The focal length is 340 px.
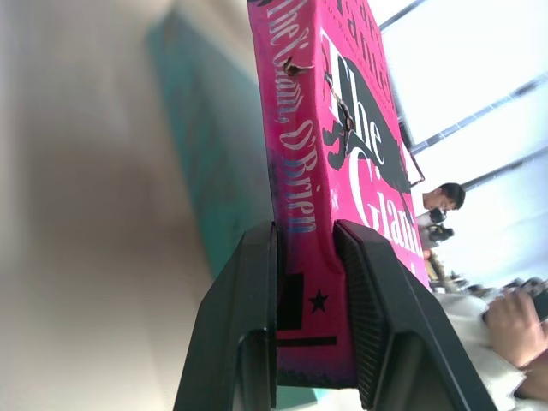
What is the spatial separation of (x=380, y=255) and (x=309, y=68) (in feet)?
0.20

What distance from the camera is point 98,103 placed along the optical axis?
163 millimetres

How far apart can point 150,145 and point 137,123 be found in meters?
0.01

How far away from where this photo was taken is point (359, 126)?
0.451ft

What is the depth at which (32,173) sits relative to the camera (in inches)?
4.65

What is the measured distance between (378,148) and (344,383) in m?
0.11

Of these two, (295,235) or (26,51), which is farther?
(26,51)

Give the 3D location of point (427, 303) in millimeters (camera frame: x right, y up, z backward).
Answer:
(30, -19, -66)

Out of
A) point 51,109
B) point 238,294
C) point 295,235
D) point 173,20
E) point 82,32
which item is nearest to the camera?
point 238,294

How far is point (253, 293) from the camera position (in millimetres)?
66

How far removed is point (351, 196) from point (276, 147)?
1.16 inches

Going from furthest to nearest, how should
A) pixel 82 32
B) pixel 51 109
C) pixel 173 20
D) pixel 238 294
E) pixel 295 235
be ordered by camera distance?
1. pixel 173 20
2. pixel 82 32
3. pixel 51 109
4. pixel 295 235
5. pixel 238 294

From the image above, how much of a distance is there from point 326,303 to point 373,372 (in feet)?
0.07

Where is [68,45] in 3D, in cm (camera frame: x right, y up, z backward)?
(-10.0, 7.9, -16.4)

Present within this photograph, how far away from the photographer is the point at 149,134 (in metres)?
0.18

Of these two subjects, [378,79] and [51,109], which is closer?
[51,109]

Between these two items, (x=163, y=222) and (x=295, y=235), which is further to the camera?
(x=163, y=222)

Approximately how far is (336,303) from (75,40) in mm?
180

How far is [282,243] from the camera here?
0.310 ft

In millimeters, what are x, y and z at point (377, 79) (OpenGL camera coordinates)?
(58, 72, -189)

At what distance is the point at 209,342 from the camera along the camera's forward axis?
0.201 ft

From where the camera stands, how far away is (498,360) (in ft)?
2.23

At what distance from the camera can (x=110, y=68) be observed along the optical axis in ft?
0.60
